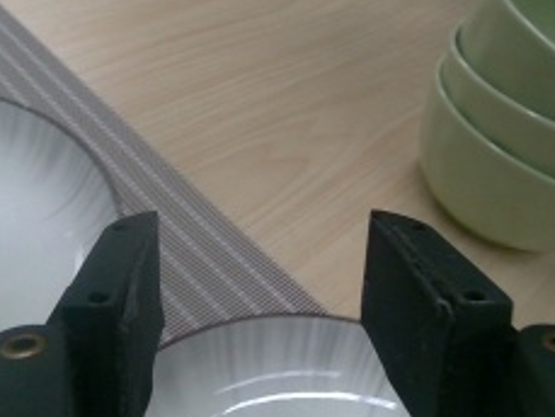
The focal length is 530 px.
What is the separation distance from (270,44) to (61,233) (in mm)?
216

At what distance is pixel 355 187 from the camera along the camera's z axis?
0.294 metres

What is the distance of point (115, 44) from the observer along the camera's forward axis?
0.335 m

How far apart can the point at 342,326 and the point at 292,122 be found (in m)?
0.167

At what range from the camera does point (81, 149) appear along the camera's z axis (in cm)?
22.1

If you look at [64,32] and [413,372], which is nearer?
[413,372]

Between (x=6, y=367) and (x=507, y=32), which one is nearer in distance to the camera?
(x=6, y=367)

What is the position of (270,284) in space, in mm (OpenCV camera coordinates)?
(-4, 34, 236)

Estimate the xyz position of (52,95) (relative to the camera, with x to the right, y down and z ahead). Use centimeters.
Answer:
(-12.9, -6.5, 28.8)

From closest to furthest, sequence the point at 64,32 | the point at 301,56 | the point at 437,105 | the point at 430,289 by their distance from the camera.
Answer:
the point at 430,289
the point at 437,105
the point at 64,32
the point at 301,56

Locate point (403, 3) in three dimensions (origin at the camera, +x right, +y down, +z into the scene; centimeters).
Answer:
(10.6, -17.5, 46.8)

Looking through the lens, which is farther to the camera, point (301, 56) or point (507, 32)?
point (301, 56)

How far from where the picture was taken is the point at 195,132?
0.967 ft

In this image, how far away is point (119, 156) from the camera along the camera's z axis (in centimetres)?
26.8

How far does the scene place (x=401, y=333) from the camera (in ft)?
0.292

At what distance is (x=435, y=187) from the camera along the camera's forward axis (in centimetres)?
28.1

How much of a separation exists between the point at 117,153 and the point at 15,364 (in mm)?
221

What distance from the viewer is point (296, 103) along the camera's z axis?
335 mm

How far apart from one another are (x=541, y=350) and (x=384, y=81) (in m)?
0.325

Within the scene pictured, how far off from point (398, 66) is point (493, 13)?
0.546 feet

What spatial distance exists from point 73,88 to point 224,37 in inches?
4.72

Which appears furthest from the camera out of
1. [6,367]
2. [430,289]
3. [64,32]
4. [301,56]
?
[301,56]

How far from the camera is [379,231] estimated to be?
9.8 centimetres
